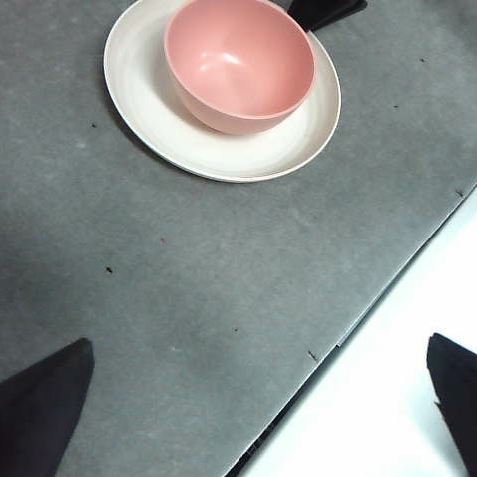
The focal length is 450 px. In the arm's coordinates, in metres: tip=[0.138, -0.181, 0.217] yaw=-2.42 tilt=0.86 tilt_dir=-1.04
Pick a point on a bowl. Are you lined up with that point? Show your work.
Bowl: pixel (239, 57)
Spot straight below the gripper: (200, 424)
Gap right in the image ≈ 0.016 m
Gap up in the image ≈ 0.310 m
Image right, in the arm's axes = (cos(yaw), sin(yaw)) = (cos(-2.42), sin(-2.42)) = (-0.751, -0.661)
Image up, in the arm's axes = (-sin(yaw), cos(yaw)) = (0.661, -0.751)
Move = gap right × image right + gap up × image up = 0.016 × (-0.751, -0.661) + 0.310 × (0.661, -0.751) = (0.193, -0.243) m
Goal = tip + move = (0.138, -0.181) + (0.193, -0.243) = (0.331, -0.424) m
Length of the move = √(0.193² + (-0.243)²) = 0.310 m
Lined up (within 0.02 m)? 0.310 ≥ 0.02, so no
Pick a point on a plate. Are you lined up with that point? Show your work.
Plate: pixel (147, 102)
Spot straight below the gripper: (200, 424)
Gap right in the image ≈ -0.060 m
Gap up in the image ≈ 0.243 m
Image right, in the arm's axes = (cos(yaw), sin(yaw)) = (cos(-2.42), sin(-2.42)) = (-0.751, -0.661)
Image up, in the arm's axes = (-sin(yaw), cos(yaw)) = (0.661, -0.751)
Move = gap right × image right + gap up × image up = -0.060 × (-0.751, -0.661) + 0.243 × (0.661, -0.751) = (0.206, -0.143) m
Goal = tip + move = (0.138, -0.181) + (0.206, -0.143) = (0.344, -0.324) m
Length of the move = √(0.206² + (-0.143)²) = 0.251 m
Lined up (within 0.02 m)? 0.251 ≥ 0.02, so no
